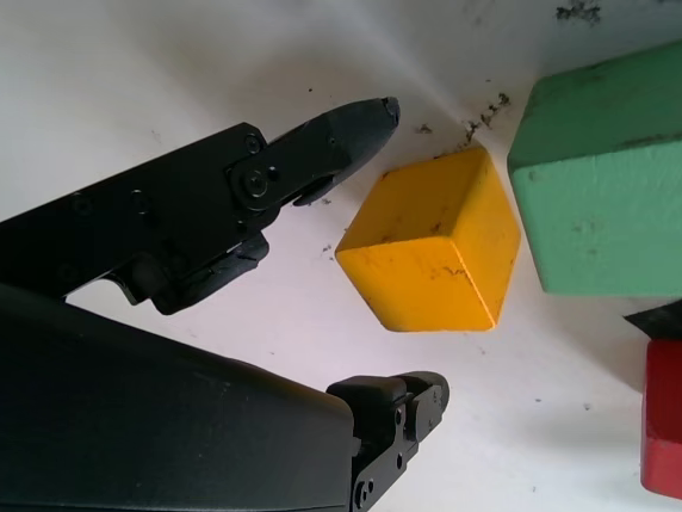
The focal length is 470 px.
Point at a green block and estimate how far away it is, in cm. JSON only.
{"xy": [602, 184], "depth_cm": 11.5}
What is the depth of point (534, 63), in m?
0.144
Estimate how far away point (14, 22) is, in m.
0.230
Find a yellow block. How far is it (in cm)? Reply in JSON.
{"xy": [431, 257], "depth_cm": 14.7}
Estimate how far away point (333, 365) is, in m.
0.355
